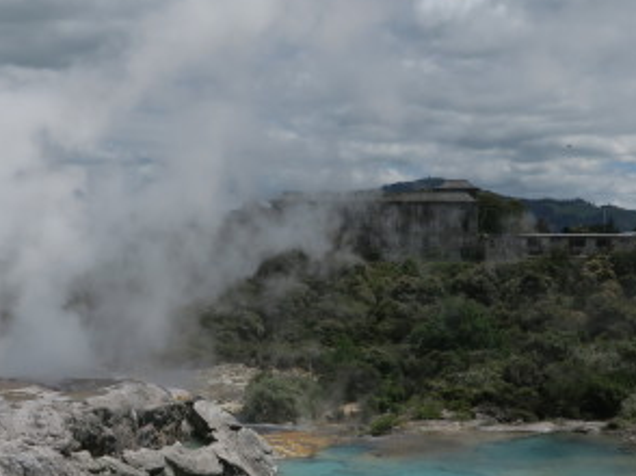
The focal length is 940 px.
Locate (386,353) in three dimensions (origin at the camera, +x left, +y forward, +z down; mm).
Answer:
(-2888, 39345, 4898)

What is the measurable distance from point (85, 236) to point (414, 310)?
16.9 metres

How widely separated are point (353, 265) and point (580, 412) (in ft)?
66.1

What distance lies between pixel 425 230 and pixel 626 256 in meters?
19.1

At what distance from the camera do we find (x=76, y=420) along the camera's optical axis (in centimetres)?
2235

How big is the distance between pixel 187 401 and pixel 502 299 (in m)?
24.1

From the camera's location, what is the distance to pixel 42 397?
80.3 feet

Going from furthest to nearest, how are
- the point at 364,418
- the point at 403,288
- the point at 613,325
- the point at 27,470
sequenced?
the point at 403,288
the point at 613,325
the point at 364,418
the point at 27,470

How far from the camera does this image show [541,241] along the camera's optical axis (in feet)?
229

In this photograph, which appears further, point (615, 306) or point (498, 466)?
point (615, 306)

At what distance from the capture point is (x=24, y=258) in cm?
3308

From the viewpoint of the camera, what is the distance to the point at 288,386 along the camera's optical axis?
34.2 m

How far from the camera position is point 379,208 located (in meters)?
59.8

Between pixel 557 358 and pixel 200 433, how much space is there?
626 inches

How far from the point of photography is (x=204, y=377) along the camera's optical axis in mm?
38586

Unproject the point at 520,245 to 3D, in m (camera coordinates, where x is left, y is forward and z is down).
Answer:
(-14.85, 68.23, 0.58)

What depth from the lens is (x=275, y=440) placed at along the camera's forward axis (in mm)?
29824

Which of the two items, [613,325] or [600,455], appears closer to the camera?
[600,455]

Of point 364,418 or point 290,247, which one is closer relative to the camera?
point 364,418

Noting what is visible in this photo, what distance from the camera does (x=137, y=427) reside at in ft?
80.1

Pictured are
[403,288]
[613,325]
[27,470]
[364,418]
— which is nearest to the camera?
[27,470]

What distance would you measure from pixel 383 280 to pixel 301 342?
8395mm

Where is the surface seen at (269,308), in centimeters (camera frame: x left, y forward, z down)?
(229, 4498, 339)
